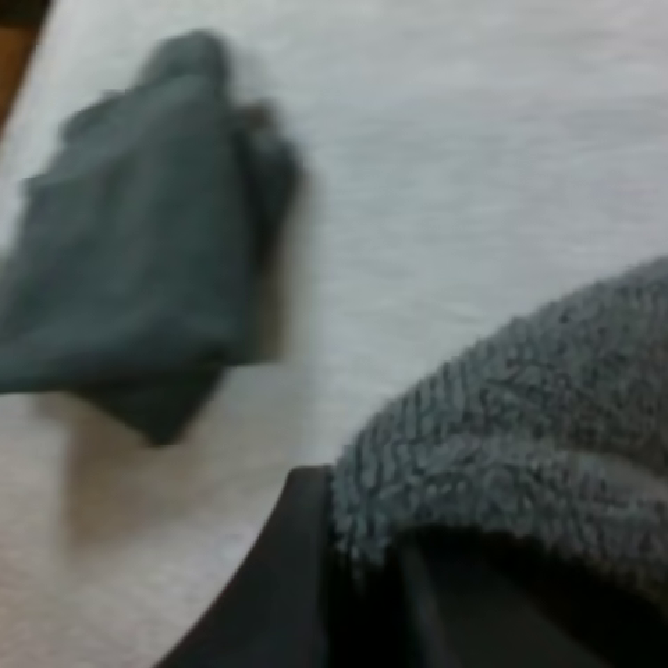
width of the folded towel seen at (135,263):
4.5 inches
the folded towel seen at (135,263) depth estimate:
13.0 inches
object length the folded towel seen at (135,263):
6.6 inches
